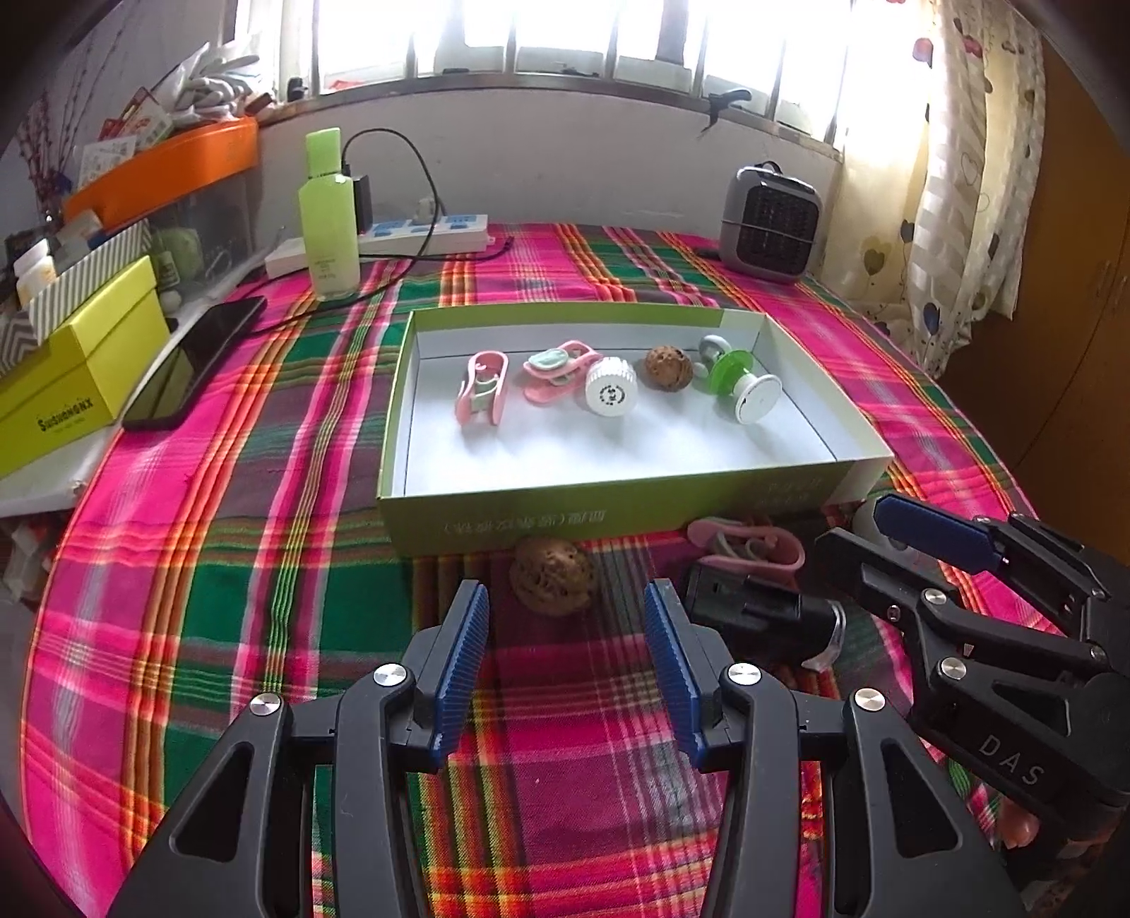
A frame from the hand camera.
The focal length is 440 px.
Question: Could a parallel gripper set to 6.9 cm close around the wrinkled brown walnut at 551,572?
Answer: yes

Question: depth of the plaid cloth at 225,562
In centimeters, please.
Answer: 15.0 cm

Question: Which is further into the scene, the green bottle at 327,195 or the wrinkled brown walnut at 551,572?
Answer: the green bottle

